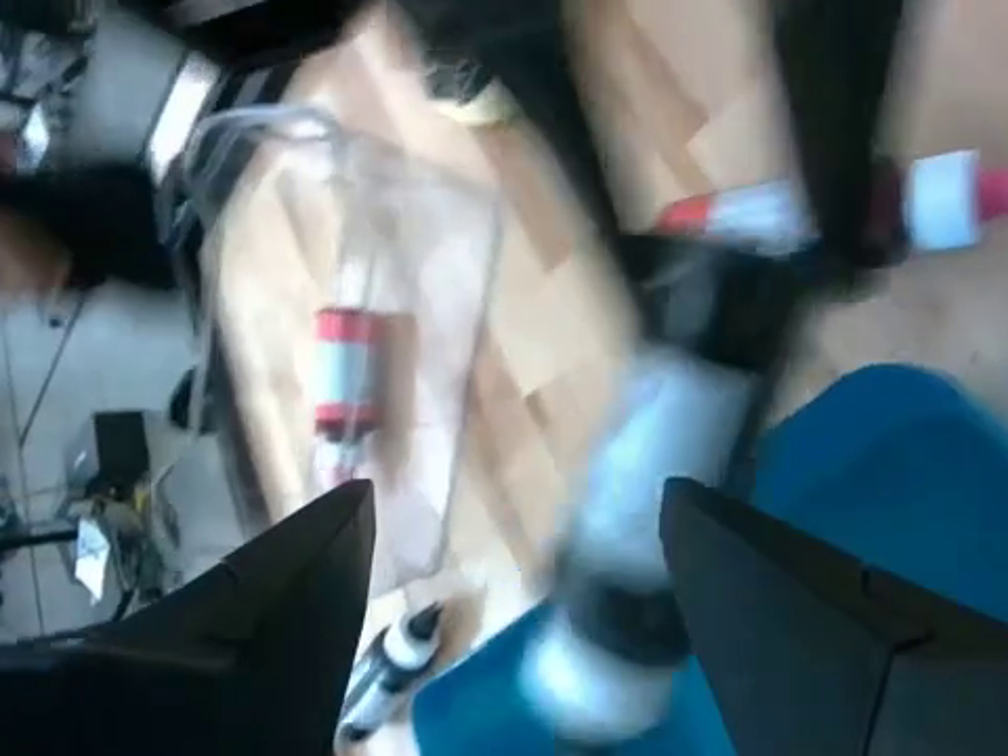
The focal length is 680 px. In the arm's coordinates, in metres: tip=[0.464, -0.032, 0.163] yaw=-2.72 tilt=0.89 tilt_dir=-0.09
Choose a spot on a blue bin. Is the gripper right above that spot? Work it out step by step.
Blue bin: at (895, 473)
Spot straight below the gripper: (585, 494)
Gap right in the image ≈ 0.007 m
Gap up in the image ≈ -0.006 m, ignoring height (the point only appears above the landing spot because of the viewpoint)
Image right, in the arm's axes = (cos(yaw), sin(yaw)) = (cos(-2.72), sin(-2.72)) = (-0.912, -0.409)
Image up, in the arm's axes = (-sin(yaw), cos(yaw)) = (0.409, -0.912)
Move = gap right × image right + gap up × image up = 0.007 × (-0.912, -0.409) + (-0.006) × (0.409, -0.912) = (-0.009, 0.003) m
Target = tip + move = (0.464, -0.032) + (-0.009, 0.003) = (0.455, -0.029) m
Length of the move = √((-0.009)² + 0.003²) = 0.009 m
Lined up (within 0.02 m)? 0.009 < 0.02, so yes
